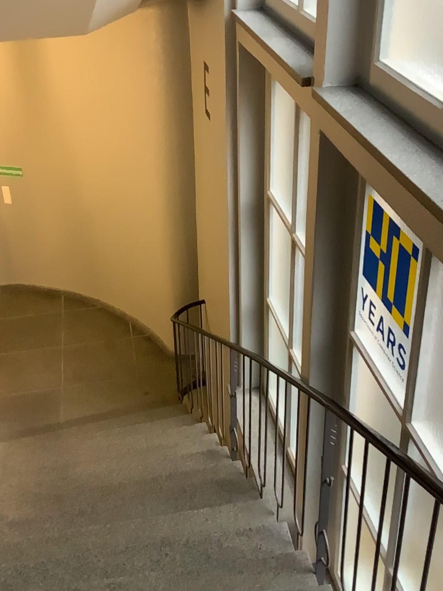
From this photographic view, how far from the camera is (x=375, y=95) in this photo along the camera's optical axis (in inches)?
109

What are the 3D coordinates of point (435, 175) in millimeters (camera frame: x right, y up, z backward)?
(629, 353, -2150)

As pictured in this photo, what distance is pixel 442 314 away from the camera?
2578 mm

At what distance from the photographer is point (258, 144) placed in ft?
15.8

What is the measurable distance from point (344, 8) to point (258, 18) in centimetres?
136

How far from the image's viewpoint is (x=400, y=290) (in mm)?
2806

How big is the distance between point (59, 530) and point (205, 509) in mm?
764

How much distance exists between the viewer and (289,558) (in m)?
3.42

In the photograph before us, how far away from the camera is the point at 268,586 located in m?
3.14

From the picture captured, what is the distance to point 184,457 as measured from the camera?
197 inches

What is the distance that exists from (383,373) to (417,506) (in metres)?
0.72

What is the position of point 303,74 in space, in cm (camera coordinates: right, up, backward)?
(36, 96, -316)

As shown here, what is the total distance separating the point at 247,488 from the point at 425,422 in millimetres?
1751

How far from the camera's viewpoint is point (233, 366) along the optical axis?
467 cm

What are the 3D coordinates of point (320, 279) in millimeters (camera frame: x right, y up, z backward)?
(472, 75, -3512)

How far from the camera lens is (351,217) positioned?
3.22 metres
